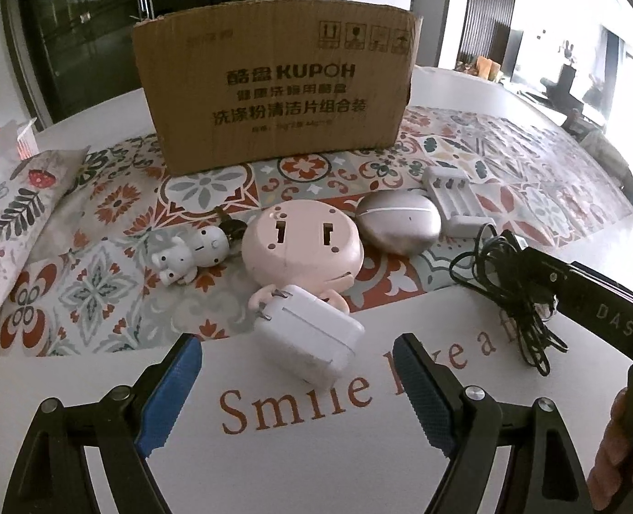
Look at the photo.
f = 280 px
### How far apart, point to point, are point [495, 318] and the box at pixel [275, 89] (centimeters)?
23.3 centimeters

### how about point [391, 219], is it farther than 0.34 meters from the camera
No

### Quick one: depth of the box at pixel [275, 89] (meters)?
0.189 meters

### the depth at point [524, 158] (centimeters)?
31.5 centimeters

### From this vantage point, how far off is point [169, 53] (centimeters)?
13.7 centimeters

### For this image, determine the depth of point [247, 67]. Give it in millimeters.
167 millimeters

